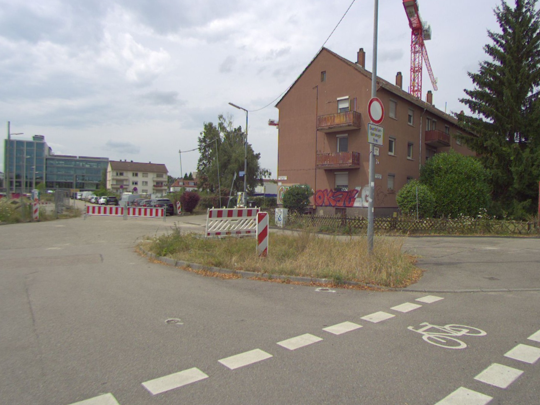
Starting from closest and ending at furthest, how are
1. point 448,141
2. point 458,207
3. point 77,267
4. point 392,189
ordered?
point 77,267, point 458,207, point 392,189, point 448,141

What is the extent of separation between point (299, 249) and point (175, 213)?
30148 mm

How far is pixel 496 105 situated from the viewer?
1136 inches

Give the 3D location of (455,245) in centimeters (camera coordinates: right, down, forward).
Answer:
(582, 130, 1181)

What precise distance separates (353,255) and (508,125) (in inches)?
1070

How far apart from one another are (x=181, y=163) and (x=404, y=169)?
65.3ft

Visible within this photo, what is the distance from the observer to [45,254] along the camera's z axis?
10.5m

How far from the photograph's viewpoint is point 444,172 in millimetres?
27048

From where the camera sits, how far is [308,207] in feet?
98.9

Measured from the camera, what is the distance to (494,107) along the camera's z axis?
27.8m

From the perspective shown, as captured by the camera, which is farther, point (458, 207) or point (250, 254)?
point (458, 207)

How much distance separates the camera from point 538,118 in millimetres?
28702

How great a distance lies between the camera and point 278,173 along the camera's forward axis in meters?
33.0

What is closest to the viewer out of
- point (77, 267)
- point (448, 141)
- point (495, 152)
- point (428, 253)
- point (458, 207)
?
point (77, 267)

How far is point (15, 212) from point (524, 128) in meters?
36.9

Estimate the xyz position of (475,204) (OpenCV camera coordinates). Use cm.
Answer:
(1420, 11, 2609)

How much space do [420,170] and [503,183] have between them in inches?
246

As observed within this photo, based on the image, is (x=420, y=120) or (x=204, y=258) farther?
(x=420, y=120)

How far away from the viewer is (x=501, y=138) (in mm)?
29714

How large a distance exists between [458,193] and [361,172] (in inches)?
267

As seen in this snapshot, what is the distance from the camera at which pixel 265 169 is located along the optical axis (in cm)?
5456

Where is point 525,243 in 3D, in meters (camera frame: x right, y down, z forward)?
(8.49, 1.30, 12.53)
